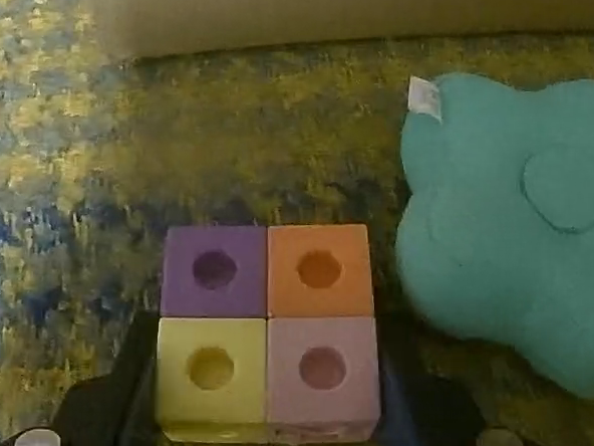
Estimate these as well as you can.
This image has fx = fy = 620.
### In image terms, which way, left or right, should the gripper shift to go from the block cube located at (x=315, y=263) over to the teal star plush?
Right.

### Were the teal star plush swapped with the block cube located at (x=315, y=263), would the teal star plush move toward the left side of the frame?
Yes.

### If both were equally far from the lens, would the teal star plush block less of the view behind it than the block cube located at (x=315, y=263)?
No.

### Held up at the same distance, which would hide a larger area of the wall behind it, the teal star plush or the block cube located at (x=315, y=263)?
The teal star plush.

